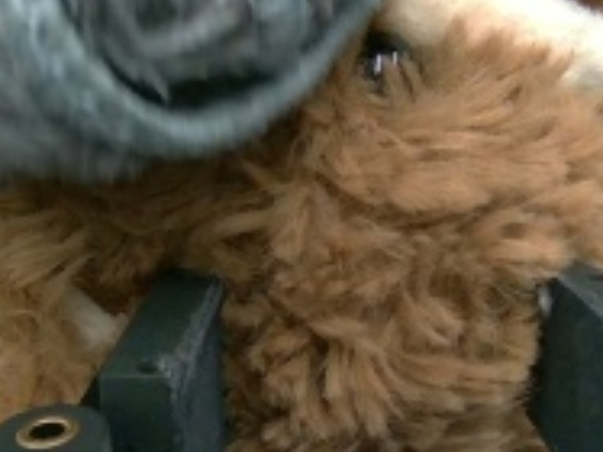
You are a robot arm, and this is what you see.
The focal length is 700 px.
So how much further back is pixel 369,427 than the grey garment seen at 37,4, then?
3cm
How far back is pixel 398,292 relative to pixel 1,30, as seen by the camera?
3cm
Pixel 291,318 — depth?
9cm
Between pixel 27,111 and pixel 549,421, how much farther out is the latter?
3cm
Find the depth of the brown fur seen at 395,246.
8cm
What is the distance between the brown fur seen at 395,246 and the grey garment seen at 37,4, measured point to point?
5cm
